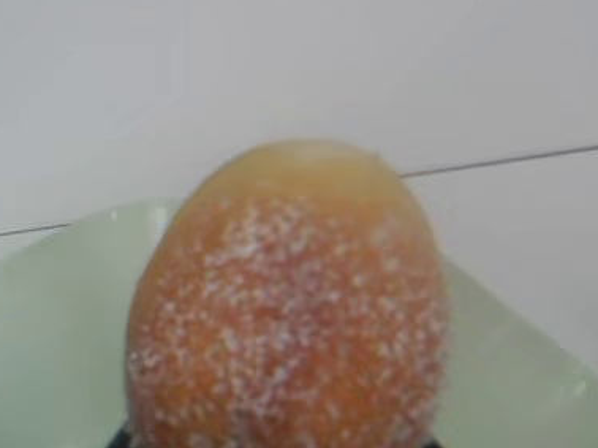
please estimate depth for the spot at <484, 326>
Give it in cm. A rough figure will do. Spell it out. twenty-one centimetres
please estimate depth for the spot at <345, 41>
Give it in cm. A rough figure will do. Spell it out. thirty-four centimetres
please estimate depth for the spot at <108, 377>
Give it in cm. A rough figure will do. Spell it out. twenty-two centimetres
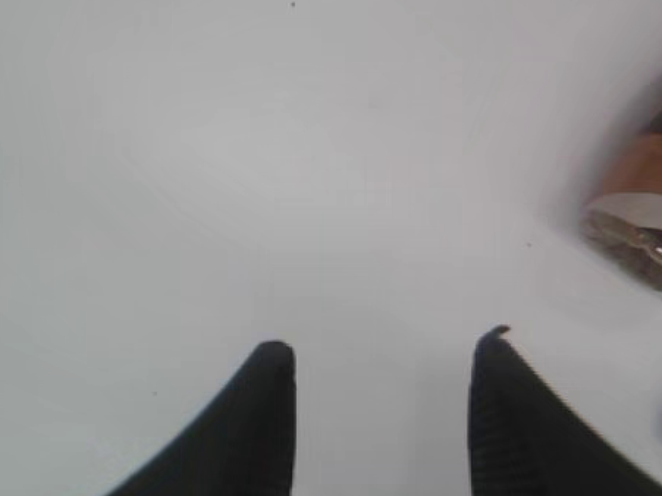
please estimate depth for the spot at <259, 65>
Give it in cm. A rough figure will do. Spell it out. twenty-nine centimetres
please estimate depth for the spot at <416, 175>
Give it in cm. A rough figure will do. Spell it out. twenty-nine centimetres
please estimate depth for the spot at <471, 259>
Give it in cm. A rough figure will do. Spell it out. twenty-nine centimetres
